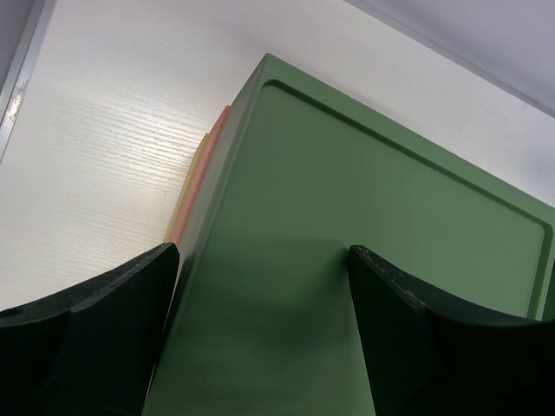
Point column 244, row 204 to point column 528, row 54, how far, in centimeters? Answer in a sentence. The segment joining point column 244, row 204 and point column 528, row 54 has a length of 51.9 centimeters.
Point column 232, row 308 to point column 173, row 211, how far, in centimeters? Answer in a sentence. The segment joining point column 232, row 308 and point column 173, row 211 has a length of 22.6 centimeters.
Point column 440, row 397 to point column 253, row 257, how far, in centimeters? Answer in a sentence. The segment joining point column 440, row 397 and point column 253, row 257 has a length of 7.8 centimeters.
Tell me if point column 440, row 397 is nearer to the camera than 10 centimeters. yes
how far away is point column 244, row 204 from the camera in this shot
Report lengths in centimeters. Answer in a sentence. In camera coordinates, point column 244, row 204 has a depth of 13.2 centimeters.
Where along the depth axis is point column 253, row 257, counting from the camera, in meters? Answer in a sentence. In camera coordinates, point column 253, row 257 has a depth of 0.132 meters.
